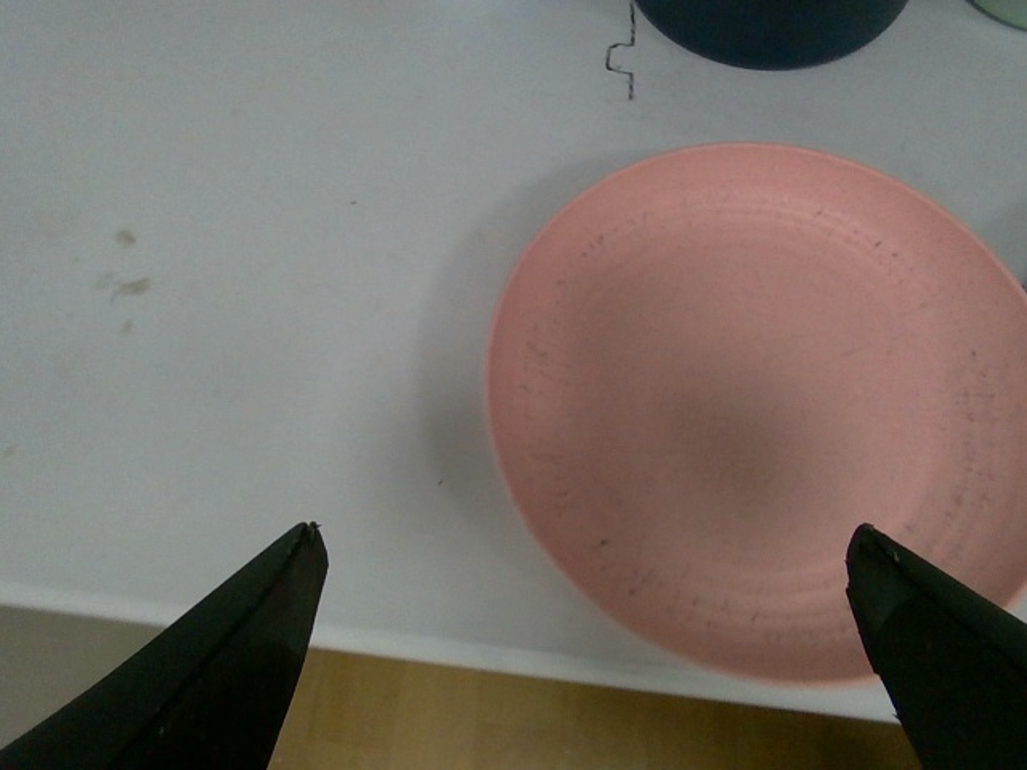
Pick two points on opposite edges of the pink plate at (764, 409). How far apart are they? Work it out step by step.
Actual span ≈ 22.1 cm
Edges: (756, 145), (756, 677)
Span in pixels = 677 − 145 = 532 px
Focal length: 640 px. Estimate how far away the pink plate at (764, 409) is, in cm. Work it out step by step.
Distance from the camera = focal length × actual span / span in pixels = 640 × 22.1 / 532 = 26.6 cm
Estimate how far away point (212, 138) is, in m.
0.345
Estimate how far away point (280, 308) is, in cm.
30.4
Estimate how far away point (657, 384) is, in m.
0.276
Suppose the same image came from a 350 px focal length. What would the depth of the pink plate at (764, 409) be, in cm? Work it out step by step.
Distance from the camera = focal length × actual span / span in pixels = 350 × 22.1 / 532 = 14.5 cm
